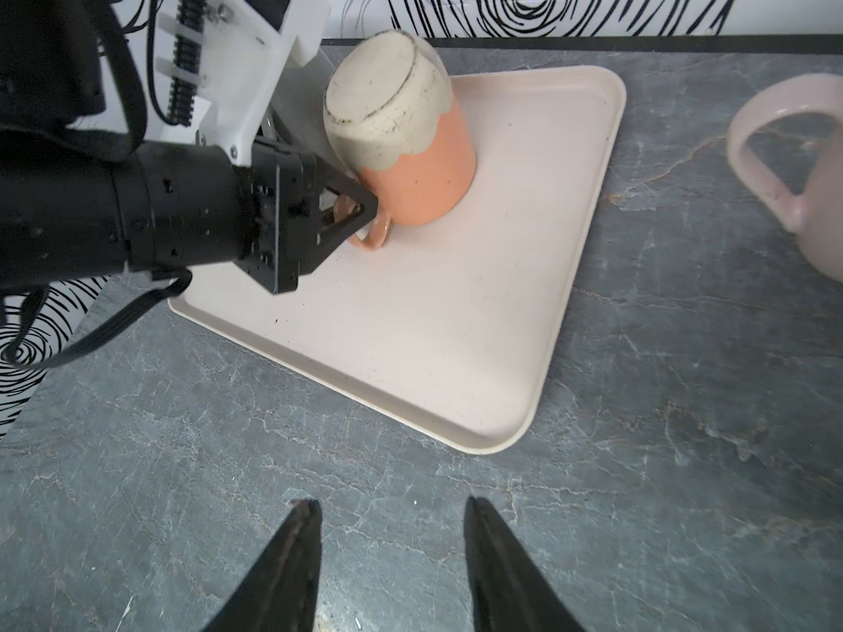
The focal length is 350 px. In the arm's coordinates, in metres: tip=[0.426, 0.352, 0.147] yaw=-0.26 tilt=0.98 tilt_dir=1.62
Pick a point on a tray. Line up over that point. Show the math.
Tray: pixel (422, 325)
Going straight down, the gripper lands at: (482, 502)
Offset right in the picture ≈ -0.030 m
Offset up in the picture ≈ 0.107 m
Picture right, in the arm's axes = (cos(yaw), sin(yaw)) = (cos(-0.26), sin(-0.26)) = (0.966, -0.257)
Picture up, in the arm's axes = (-sin(yaw), cos(yaw)) = (0.257, 0.966)
Move = offset right × picture right + offset up × picture up = -0.030 × (0.966, -0.257) + 0.107 × (0.257, 0.966) = (-0.001, 0.111) m
New position = tip + move = (0.426, 0.352) + (-0.001, 0.111) = (0.425, 0.463) m
Distance to move = √((-0.001)² + 0.111²) = 0.111 m
Lined up to begin with (within 0.02 m)? 0.111 ≥ 0.02, so no
